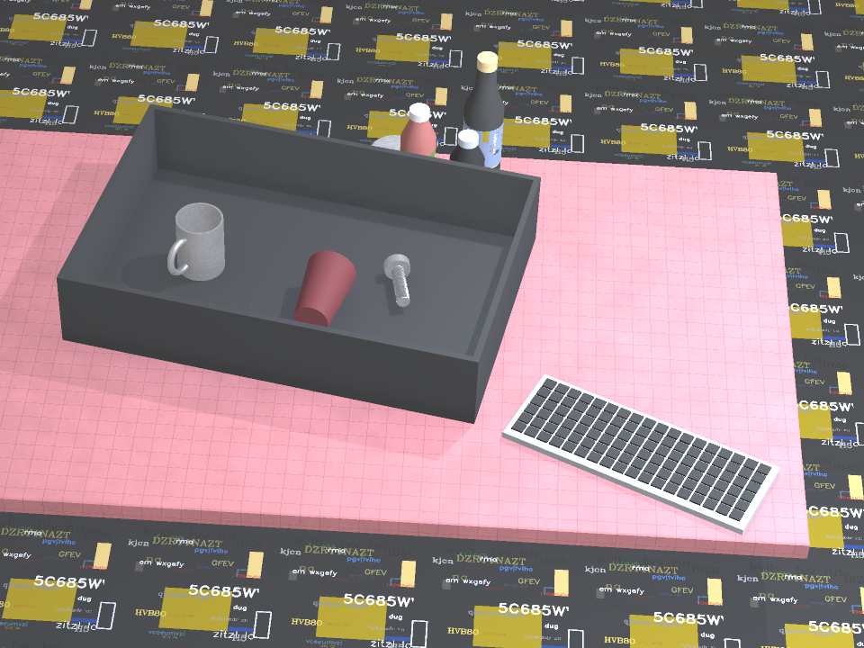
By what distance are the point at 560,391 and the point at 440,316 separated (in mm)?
230

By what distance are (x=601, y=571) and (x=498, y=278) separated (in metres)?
0.816

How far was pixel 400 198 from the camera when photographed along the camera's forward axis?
11.848 feet

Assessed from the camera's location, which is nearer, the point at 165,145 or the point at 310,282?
the point at 310,282

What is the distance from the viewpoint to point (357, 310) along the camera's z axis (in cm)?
348.0

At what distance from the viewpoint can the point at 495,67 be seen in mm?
3551

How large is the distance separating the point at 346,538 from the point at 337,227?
780 millimetres

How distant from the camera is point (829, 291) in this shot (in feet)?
15.407

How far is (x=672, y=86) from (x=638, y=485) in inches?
80.70

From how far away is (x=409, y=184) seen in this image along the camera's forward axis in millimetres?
3589

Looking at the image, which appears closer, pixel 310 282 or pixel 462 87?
pixel 310 282

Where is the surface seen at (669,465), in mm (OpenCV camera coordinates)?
(321, 192, 3263)

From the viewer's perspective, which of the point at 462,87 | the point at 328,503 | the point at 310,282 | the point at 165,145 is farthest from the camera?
the point at 462,87

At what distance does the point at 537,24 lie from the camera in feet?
17.337

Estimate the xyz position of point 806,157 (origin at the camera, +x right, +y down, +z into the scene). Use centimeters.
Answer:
(77.5, -34.5, 498.9)

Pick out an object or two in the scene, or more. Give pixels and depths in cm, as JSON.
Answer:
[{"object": "bolt", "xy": [398, 274], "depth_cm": 349.7}, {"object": "keyboard", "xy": [642, 454], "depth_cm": 327.6}]

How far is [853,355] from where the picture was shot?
14.985 ft

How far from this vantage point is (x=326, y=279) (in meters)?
3.427
